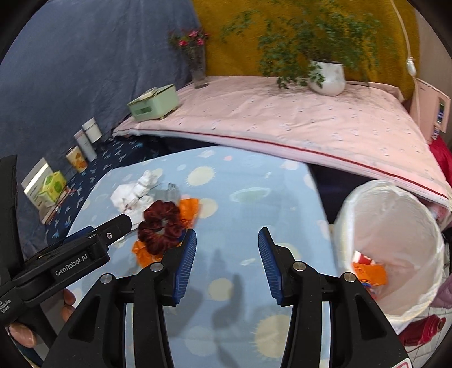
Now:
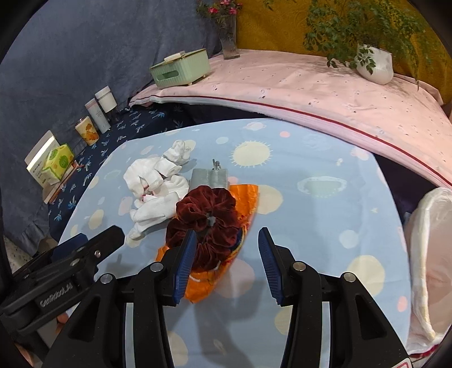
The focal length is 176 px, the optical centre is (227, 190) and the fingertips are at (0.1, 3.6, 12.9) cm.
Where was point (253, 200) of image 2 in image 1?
[195, 208]
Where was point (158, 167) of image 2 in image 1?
[134, 190]
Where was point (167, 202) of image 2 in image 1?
[139, 213]
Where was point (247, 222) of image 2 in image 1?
[190, 224]
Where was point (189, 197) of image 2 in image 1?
[150, 207]
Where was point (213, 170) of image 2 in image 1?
[168, 190]
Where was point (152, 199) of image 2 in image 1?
[130, 212]
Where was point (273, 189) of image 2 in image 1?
[212, 200]
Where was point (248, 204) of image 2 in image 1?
[192, 212]
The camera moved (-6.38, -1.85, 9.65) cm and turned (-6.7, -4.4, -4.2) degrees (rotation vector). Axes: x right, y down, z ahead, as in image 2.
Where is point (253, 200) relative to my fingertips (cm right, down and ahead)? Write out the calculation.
Match in image 1: (195, 208)
Lens distortion: small
With the camera's turn undone = (195, 208) rotated by (6.7, 4.4, 4.2) degrees = (208, 185)
Disparity in x = 208 - 253 = -45 px
Pixels from centre = 208 - 227 = -19 px
Depth = (focal length * move right - pixels from centre * move ahead) / disparity = (176 * (-6.38) - (-19) * 9.65) / (-45) = (-1122.88 - (-183.35)) / (-45) = -939.53 / (-45) = 20.9 cm
Right of the camera = (x - centre x) * depth / focal length = (253 - 227) * 20.9 / 176 = 3.1 cm
Down from the camera = (y - centre y) * depth / focal length = (200 - 190) * 20.9 / 176 = 1.2 cm
From the fingertips = (right, down, depth) - fingertips = (3.1, 1.2, 20.9) - (0.1, 3.6, 12.9) = (3.0, -2.4, 8.0) cm
Between the fingers? no
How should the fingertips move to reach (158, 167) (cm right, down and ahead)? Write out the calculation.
Match in image 1: (134, 190)
Lens distortion: too large to triangulate
Depth by eye ~ 25.4 cm
Right of the camera ~ -10.6 cm
Down from the camera ~ -3.5 cm
From the fingertips = (right, down, depth) - fingertips = (-10.6, -3.5, 25.4) - (0.1, 3.6, 12.9) = (-10.7, -7.1, 12.5) cm
Between the fingers? no
